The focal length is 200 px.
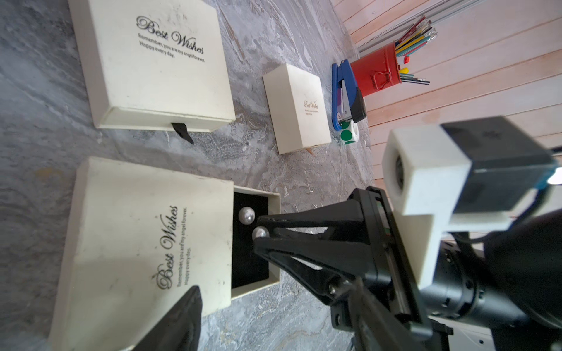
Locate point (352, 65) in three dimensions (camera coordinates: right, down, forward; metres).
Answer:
(0.198, -0.273, 0.504)

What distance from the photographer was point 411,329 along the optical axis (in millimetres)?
104

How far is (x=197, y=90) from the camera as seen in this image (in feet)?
0.42

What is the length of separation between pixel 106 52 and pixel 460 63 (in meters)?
0.84

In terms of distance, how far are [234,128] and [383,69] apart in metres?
0.44

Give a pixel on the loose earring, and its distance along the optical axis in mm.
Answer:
[246, 215], 154 mm

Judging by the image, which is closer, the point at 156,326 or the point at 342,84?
the point at 156,326

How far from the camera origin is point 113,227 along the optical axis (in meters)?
0.09

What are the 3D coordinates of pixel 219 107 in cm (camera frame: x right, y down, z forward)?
(-4.0, -4.8, 13.9)

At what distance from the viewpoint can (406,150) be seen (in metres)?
0.09

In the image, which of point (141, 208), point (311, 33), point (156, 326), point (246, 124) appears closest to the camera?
point (156, 326)

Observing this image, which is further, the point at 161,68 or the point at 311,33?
the point at 311,33

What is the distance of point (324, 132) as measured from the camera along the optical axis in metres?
0.28

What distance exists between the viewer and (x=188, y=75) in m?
0.12

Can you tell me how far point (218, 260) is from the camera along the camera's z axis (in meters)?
0.12

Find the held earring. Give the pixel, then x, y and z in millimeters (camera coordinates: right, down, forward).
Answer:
[260, 233], at (-12, 39, 151)

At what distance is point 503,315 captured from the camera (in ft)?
0.42

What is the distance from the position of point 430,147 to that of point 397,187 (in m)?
0.02

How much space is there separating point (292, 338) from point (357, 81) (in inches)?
20.43
